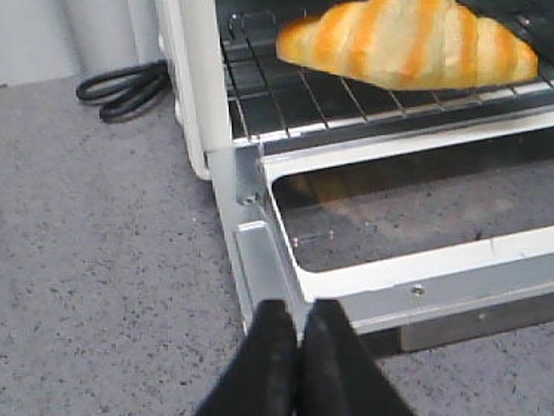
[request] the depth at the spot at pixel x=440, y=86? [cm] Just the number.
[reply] 40.2
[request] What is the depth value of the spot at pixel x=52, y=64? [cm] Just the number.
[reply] 68.6
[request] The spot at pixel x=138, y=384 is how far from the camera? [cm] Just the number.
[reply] 37.8
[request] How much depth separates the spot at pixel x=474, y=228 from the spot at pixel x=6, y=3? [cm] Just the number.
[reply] 19.7
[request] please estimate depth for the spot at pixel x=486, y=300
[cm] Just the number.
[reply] 34.8
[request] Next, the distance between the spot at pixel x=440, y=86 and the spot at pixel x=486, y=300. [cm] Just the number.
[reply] 12.3
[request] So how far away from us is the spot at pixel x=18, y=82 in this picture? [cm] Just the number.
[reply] 68.8
